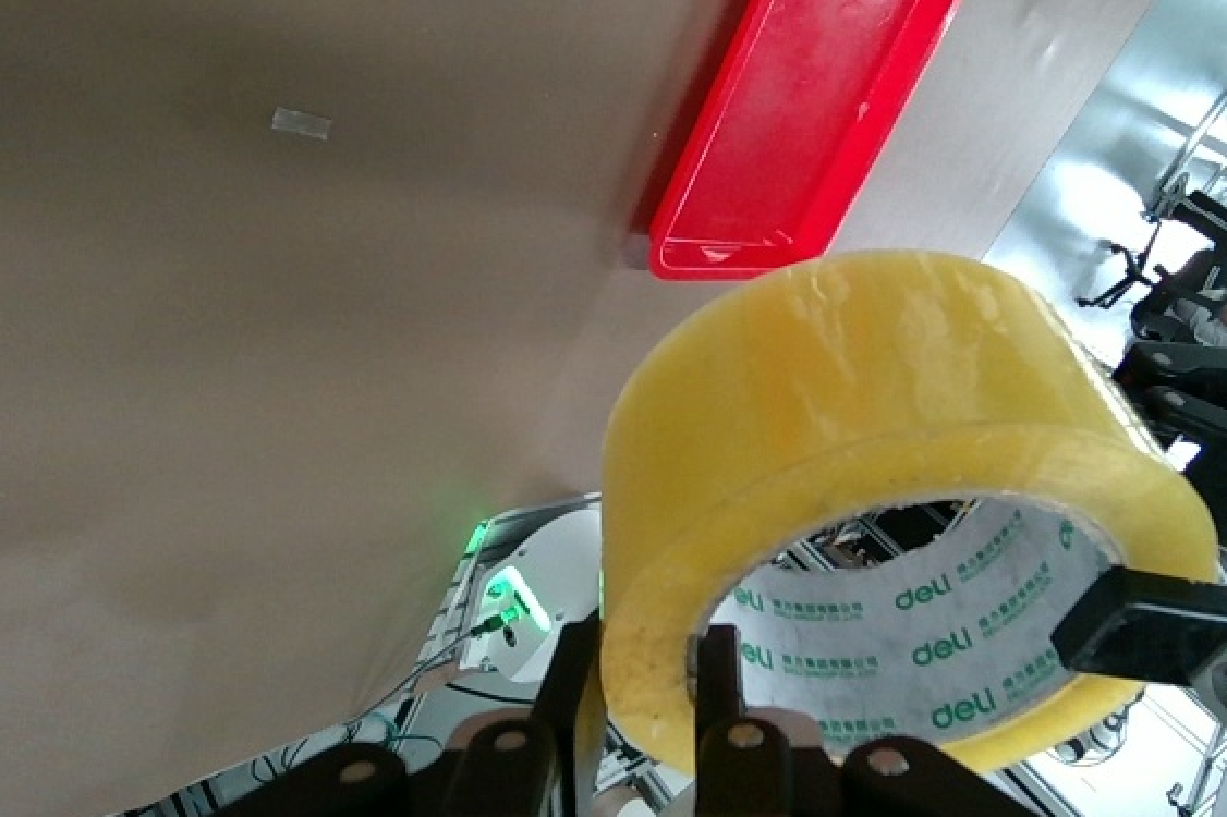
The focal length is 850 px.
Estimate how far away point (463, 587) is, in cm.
89.0
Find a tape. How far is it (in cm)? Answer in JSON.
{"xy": [864, 384], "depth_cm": 12.7}
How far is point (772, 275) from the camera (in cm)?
15.2
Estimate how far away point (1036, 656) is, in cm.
17.8
